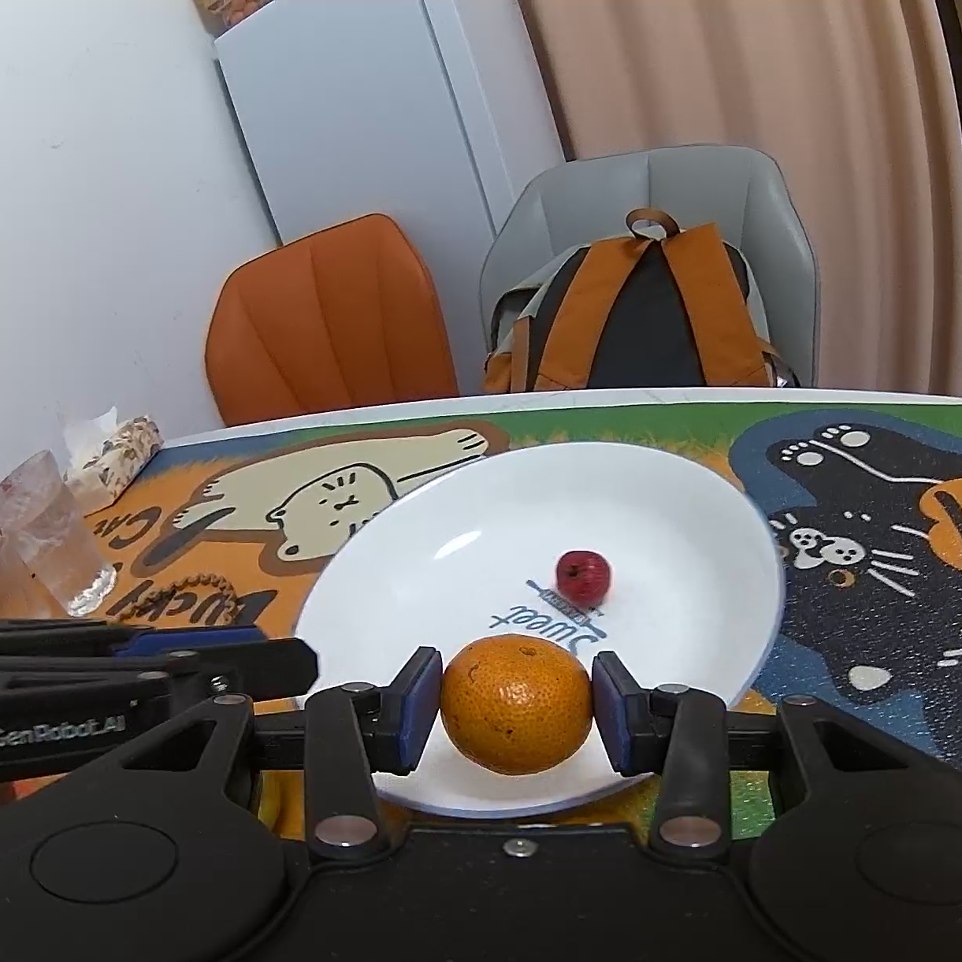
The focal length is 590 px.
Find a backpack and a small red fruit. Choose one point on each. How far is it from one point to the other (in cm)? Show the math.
Backpack: at (636, 310), depth ≈ 63.3 cm
Small red fruit: at (583, 577), depth ≈ 24.9 cm
Offset in the image plane ≈ 28.3 cm
Depth offset = 63.3 - 24.9 = 38.4 cm
Straight-line distance = √(offset in the image plane² + depth offset²) = √(28.3² + 38.4²) = 47.7 cm
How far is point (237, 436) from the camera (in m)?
0.602
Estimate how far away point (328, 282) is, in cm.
101.1
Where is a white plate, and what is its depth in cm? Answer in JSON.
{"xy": [456, 559], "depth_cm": 29.8}
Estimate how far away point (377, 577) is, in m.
0.283
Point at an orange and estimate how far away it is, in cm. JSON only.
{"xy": [513, 695], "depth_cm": 12.2}
